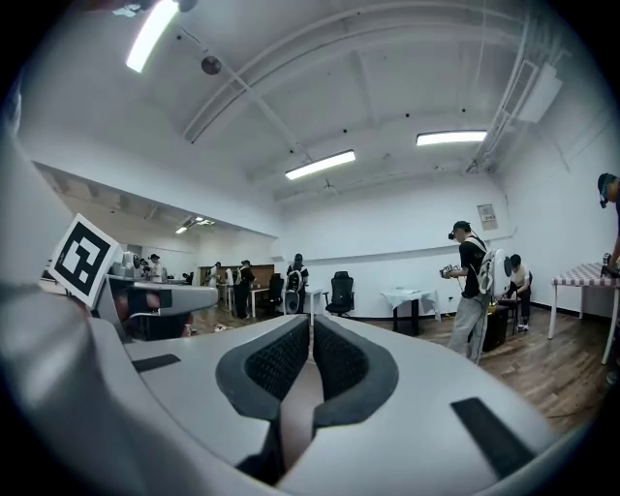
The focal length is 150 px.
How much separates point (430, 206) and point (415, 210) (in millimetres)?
389

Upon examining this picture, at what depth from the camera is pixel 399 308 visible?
9.172 feet

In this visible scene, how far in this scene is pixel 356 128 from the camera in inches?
87.55

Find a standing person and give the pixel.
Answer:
(470,286)

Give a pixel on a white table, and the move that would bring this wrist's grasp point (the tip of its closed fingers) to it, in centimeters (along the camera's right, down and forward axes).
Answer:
[414, 298], offset (160.0, 78.9, 181.8)

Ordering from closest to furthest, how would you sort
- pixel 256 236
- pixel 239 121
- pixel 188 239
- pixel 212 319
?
1. pixel 239 121
2. pixel 212 319
3. pixel 256 236
4. pixel 188 239

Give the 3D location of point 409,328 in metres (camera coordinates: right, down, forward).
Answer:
(1.879, 1.615, 2.277)

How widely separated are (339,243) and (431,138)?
290.3cm

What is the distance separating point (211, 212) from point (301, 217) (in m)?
2.471

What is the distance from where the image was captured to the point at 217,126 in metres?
2.002

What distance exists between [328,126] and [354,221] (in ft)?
7.291

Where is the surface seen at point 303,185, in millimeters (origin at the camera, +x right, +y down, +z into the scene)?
(-192, -1638, 3941)

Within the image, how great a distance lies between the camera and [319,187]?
3.823 metres

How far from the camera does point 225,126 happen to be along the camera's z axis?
2.057m

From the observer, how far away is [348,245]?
3621 millimetres

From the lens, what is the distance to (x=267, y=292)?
4.420 metres

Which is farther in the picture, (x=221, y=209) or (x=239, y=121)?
(x=221, y=209)

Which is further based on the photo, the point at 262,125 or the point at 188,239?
the point at 188,239

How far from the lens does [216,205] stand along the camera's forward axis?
2.686 meters
